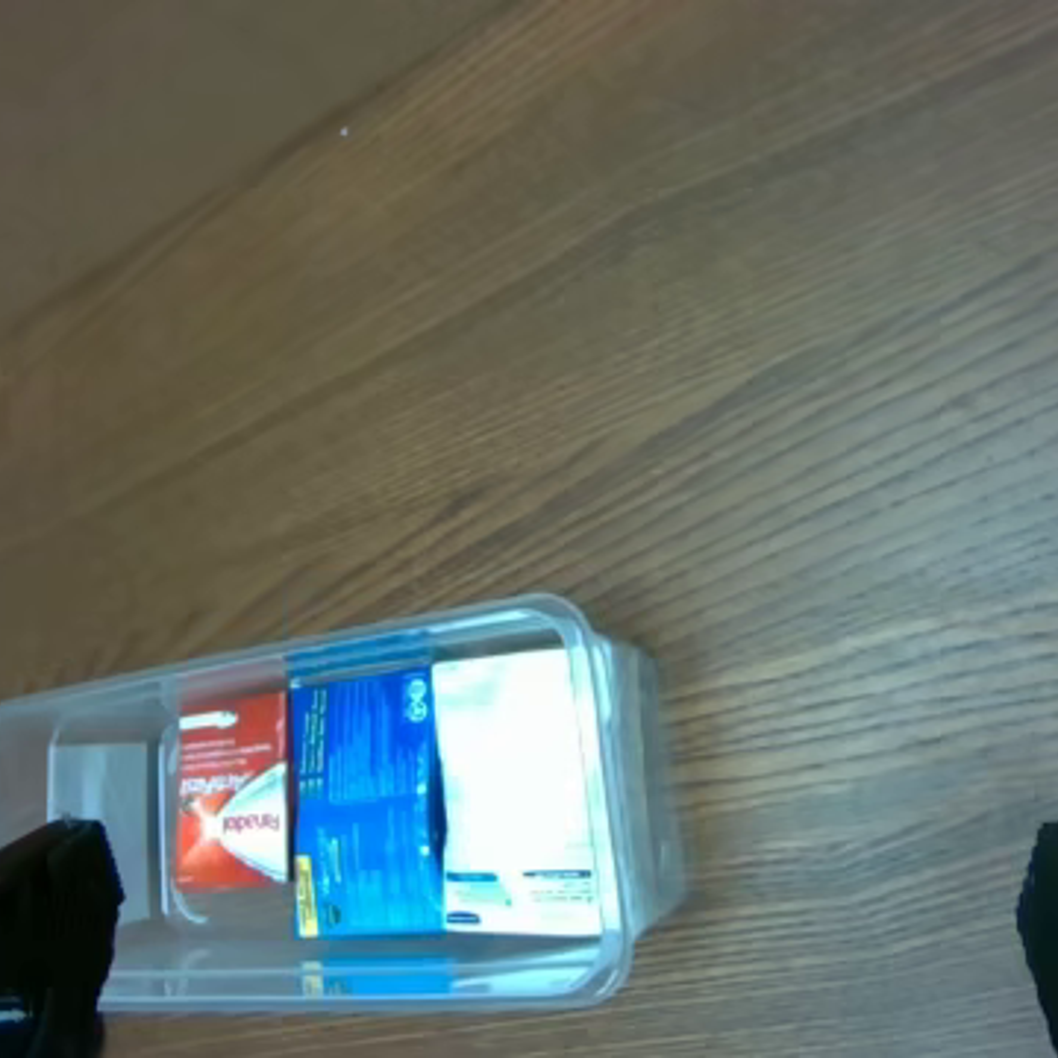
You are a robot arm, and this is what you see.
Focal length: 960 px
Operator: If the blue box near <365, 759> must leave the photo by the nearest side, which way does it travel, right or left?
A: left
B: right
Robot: A
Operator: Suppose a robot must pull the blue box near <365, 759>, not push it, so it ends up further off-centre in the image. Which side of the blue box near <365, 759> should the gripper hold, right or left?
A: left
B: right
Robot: A
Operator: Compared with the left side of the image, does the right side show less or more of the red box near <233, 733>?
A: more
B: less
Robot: B
